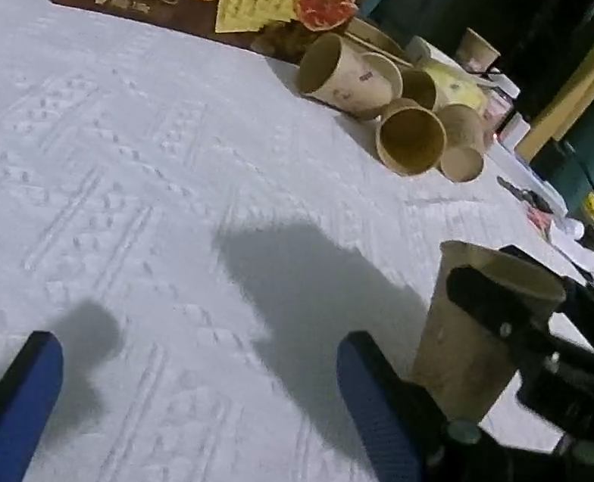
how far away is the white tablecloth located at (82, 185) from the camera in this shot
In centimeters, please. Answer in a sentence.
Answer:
The estimated depth of the white tablecloth located at (82, 185) from the camera is 21.8 cm.
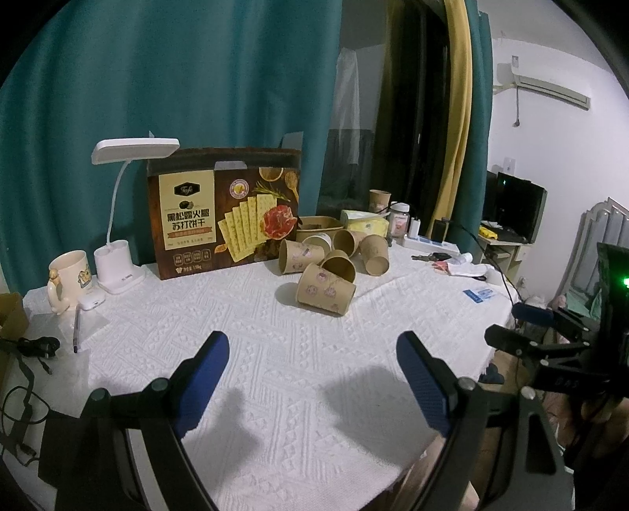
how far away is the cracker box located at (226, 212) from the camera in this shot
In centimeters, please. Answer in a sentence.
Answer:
The estimated depth of the cracker box located at (226, 212) from the camera is 45.6 cm.
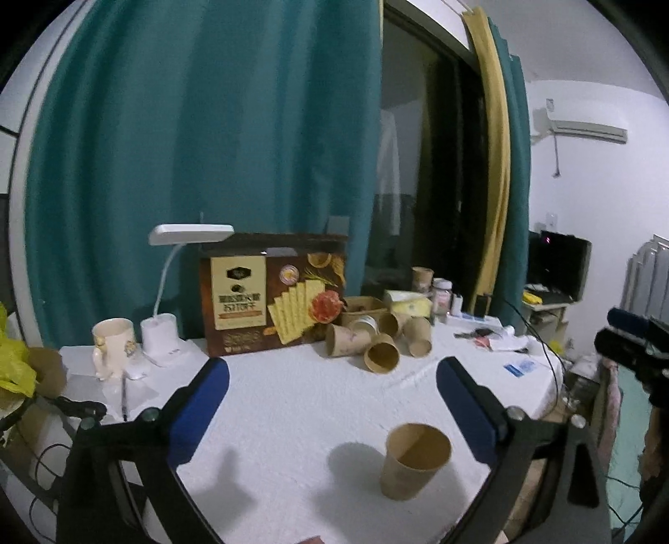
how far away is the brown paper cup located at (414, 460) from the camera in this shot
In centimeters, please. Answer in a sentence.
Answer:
The estimated depth of the brown paper cup located at (414, 460) from the camera is 25.1 cm.
